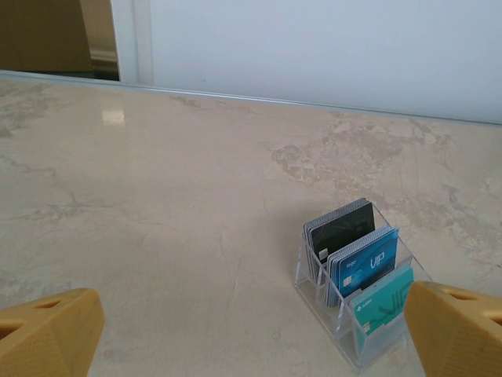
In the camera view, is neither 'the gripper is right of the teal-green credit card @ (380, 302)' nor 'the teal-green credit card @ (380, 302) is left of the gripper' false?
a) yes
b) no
b

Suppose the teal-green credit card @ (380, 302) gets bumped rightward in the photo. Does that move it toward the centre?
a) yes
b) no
b

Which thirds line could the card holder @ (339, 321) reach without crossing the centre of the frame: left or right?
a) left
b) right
b

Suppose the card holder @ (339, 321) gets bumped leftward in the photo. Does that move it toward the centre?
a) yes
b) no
a

